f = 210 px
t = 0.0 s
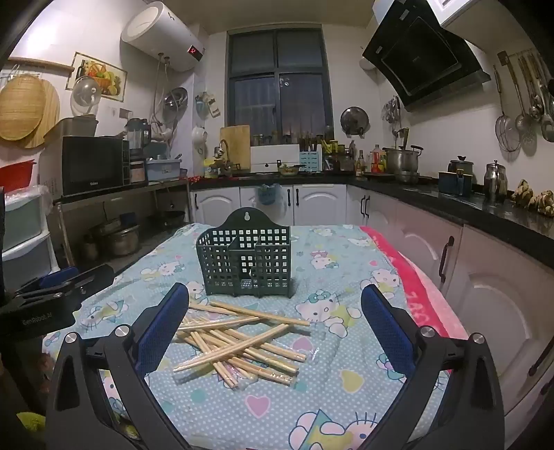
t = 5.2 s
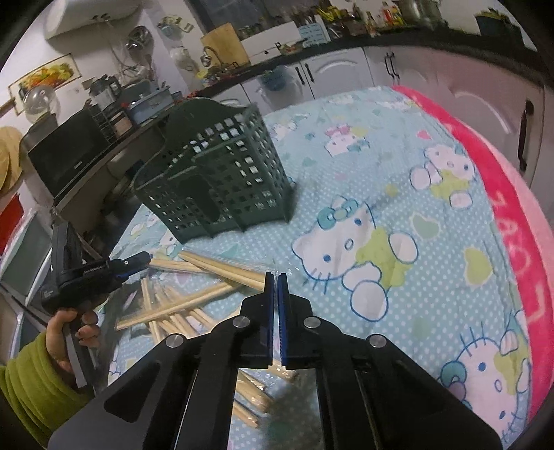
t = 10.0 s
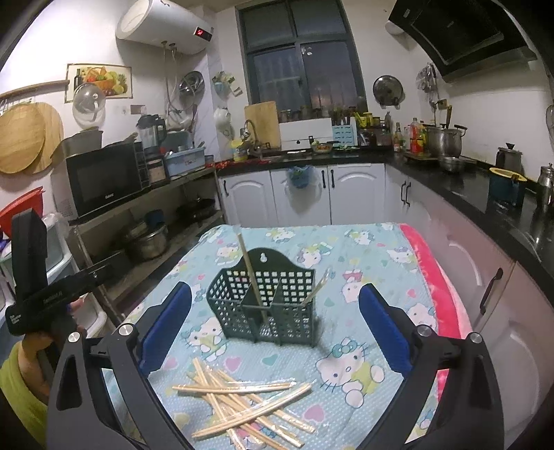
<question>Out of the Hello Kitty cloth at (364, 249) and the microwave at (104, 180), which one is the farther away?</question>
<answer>the microwave</answer>
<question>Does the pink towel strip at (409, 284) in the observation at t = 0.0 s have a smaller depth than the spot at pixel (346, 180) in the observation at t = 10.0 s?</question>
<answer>yes</answer>
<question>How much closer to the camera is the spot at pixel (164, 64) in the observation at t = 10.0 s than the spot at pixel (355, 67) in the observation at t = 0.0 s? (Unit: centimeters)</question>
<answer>45.7cm</answer>
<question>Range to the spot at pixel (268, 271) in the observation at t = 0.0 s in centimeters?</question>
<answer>39.0cm</answer>
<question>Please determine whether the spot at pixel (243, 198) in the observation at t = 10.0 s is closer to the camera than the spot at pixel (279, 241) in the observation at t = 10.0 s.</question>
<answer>no</answer>
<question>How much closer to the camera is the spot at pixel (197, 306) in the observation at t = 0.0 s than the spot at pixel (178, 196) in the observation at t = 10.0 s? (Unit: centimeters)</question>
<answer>131.0cm</answer>
